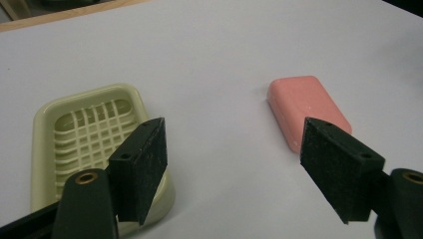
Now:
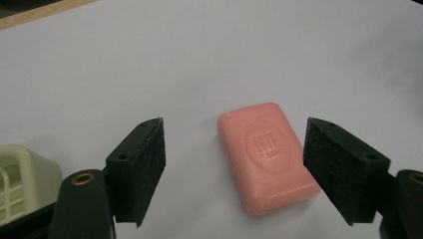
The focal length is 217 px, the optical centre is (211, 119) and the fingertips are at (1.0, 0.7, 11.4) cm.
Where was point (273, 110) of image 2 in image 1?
[313, 80]
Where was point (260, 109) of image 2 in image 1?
[304, 79]
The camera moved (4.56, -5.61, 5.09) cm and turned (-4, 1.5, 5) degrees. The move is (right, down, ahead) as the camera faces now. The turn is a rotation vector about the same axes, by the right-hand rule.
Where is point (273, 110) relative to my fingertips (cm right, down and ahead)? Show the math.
Match in image 1: (313, 80)
Lens distortion: small
Corrected for the turn = (313, 80) rotated by (4, -1.5, -5) degrees = (303, 56)
Disparity in y = 56 - 110 = -54 px
Pixels from centre = 56 - 119 = -63 px
Depth = (focal length * move down - pixels from centre * move ahead) / disparity = (217 * (-5.61) - (-63) * 5.09) / (-54) = (-1217.37 - (-320.67)) / (-54) = -896.7 / (-54) = 16.6 cm
Right of the camera = (x - centre x) * depth / focal length = (273 - 211) * 16.6 / 217 = 4.7 cm
Down from the camera = (y - centre y) * depth / focal length = (110 - 119) * 16.6 / 217 = -0.7 cm
From the fingertips = (right, down, depth) - fingertips = (4.7, -0.7, 16.6) - (1.0, 0.7, 11.4) = (3.7, -1.4, 5.2) cm
If I closed now, would that point be between the fingertips? no
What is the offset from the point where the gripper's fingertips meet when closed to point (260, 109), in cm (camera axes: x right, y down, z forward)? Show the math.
Match in image 1: (304, 79)
Lens distortion: small
Corrected for the turn = (304, 79) rotated by (4, -1.5, -5) degrees = (294, 56)
Disparity in y = 56 - 109 = -53 px
Pixels from centre = 56 - 119 = -63 px
Depth = (focal length * move down - pixels from centre * move ahead) / disparity = (217 * (-5.61) - (-63) * 5.09) / (-53) = (-1217.37 - (-320.67)) / (-53) = -896.7 / (-53) = 16.9 cm
Right of the camera = (x - centre x) * depth / focal length = (260 - 211) * 16.9 / 217 = 3.8 cm
Down from the camera = (y - centre y) * depth / focal length = (109 - 119) * 16.9 / 217 = -0.8 cm
From the fingertips = (right, down, depth) - fingertips = (3.8, -0.8, 16.9) - (1.0, 0.7, 11.4) = (2.8, -1.5, 5.5) cm
If I closed now, would that point be between the fingertips? no
